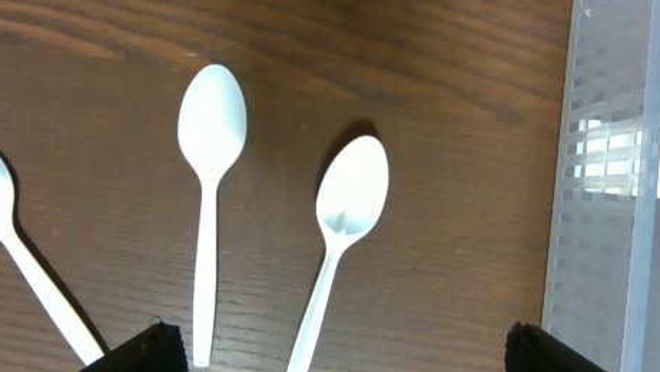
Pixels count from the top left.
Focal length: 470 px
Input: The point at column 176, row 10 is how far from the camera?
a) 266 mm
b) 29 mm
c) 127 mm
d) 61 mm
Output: a
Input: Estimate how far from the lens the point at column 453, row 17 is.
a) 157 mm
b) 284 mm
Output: b
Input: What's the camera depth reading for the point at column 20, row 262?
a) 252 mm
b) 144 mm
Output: a
